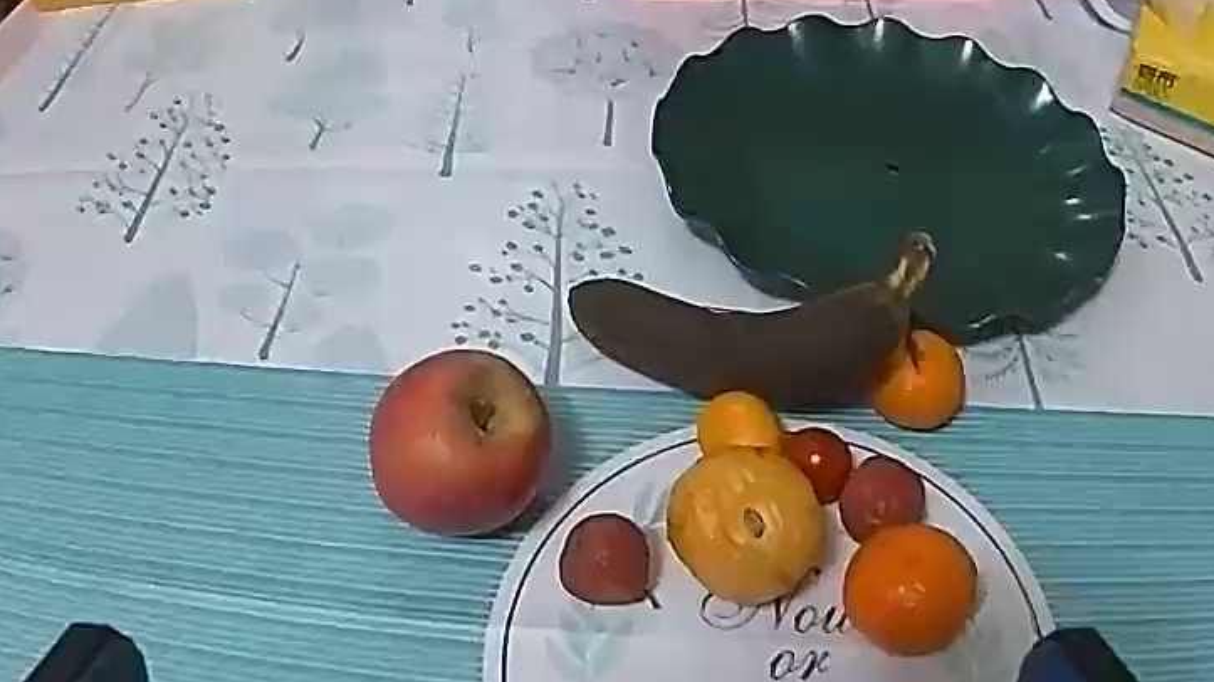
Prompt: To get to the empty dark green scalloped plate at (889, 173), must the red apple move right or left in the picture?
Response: right

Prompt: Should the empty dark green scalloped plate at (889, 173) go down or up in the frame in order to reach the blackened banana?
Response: down

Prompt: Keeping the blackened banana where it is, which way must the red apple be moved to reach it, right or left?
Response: right

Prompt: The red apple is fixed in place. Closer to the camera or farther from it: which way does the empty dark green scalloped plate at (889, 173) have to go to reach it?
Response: closer

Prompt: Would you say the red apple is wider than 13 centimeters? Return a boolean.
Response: false

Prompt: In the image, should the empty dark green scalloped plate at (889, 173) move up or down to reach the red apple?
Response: down

